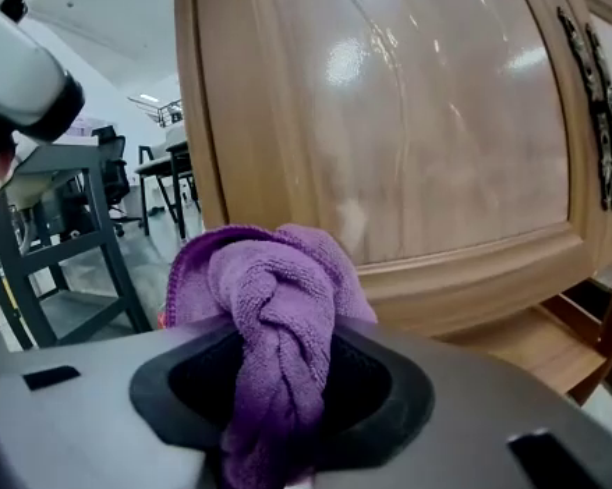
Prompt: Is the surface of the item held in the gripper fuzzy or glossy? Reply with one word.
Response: Fuzzy

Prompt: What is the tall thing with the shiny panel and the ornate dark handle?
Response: It is a wooden cabinet door.

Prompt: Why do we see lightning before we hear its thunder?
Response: Light travels much faster through air than sound does.

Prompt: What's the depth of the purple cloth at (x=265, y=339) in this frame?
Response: 0.075 m

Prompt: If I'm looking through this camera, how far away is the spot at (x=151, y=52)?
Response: 3.476 m

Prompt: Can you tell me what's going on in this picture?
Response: A gripper holds a bunched-up purple cloth in front of a wooden cabinet, with chairs and tables in the room behind.

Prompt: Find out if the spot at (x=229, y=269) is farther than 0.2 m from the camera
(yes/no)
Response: No

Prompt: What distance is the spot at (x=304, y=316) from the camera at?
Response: 0.074 m

